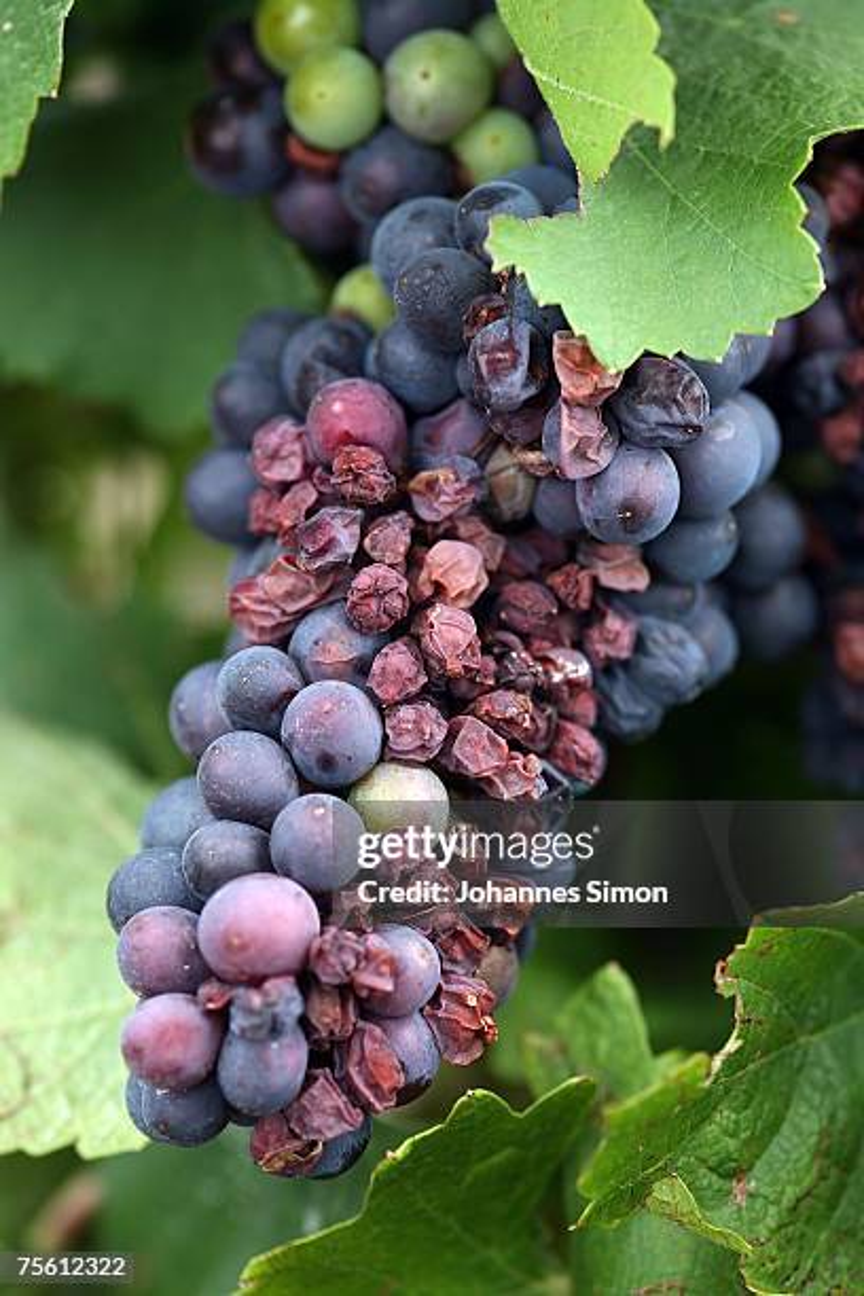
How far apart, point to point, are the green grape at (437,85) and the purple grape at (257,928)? 131 mm.
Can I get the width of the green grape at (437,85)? 15 mm.
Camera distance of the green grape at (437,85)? 361 mm.
